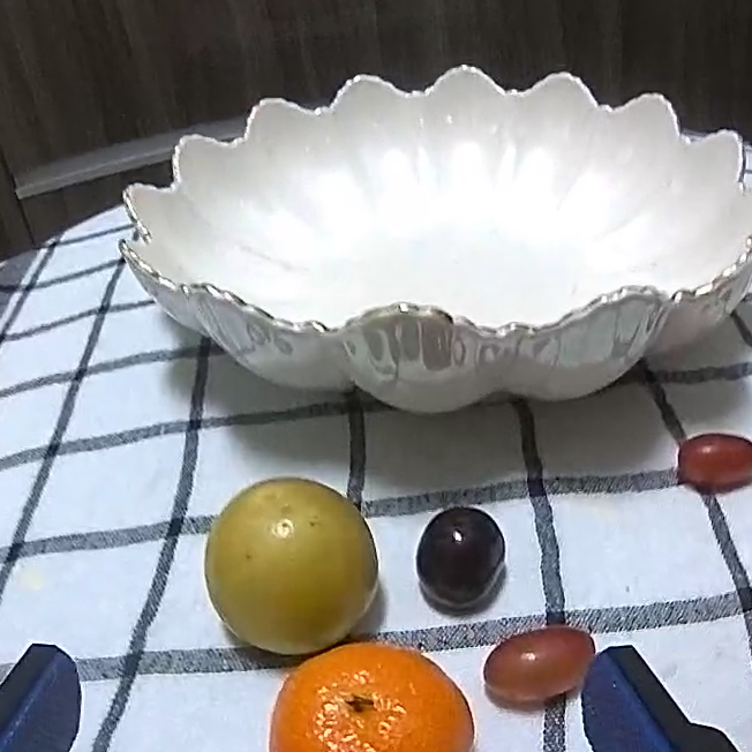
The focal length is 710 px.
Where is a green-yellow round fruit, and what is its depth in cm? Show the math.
Location: (288, 563)
Edges: (291, 478), (291, 654)
Size in pixels = 654 - 478 = 176 px
True size ~ 4.7 cm
Distance = focal length * true size / size in pixels = 710 * 4.7 / 176 = 19.0 cm
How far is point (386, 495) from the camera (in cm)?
23.6
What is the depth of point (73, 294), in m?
0.372
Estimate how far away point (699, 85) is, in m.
0.726
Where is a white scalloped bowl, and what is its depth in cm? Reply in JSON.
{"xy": [461, 240], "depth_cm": 34.9}
